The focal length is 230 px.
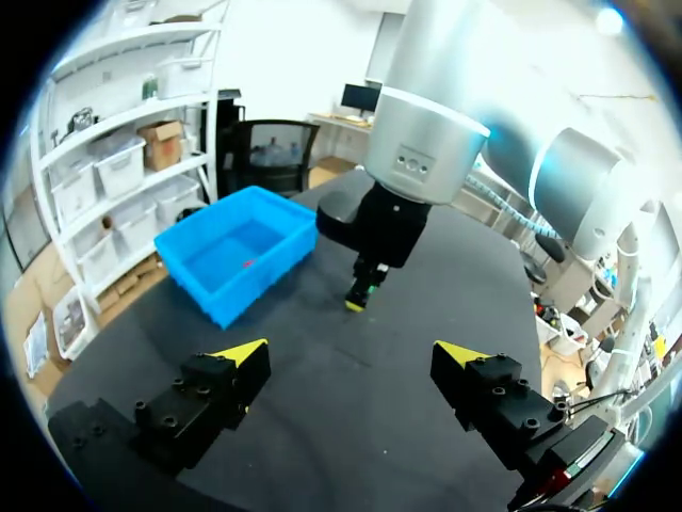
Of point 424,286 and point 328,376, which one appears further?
point 424,286

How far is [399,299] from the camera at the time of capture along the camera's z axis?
0.36 metres

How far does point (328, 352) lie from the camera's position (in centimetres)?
26.6

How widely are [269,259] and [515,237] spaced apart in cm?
307.1

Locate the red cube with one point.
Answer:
(247,261)

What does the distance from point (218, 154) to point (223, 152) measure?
3.6cm

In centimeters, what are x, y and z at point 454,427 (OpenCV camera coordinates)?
(13.5, 21.5, 21.0)

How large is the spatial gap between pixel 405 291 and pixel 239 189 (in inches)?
43.77

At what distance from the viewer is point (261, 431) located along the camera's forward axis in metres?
0.17

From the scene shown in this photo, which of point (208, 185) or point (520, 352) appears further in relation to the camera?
point (208, 185)

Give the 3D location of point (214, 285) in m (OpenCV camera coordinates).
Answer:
(-0.203, 0.036, 0.292)

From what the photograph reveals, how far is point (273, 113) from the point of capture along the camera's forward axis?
6.263 feet

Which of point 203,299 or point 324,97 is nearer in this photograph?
point 203,299

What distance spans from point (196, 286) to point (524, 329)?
0.59m

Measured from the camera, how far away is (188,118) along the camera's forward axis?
108.5cm

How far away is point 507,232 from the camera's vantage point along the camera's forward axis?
8.136 feet

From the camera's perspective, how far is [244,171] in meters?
1.05

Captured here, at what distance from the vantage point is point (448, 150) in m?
0.13
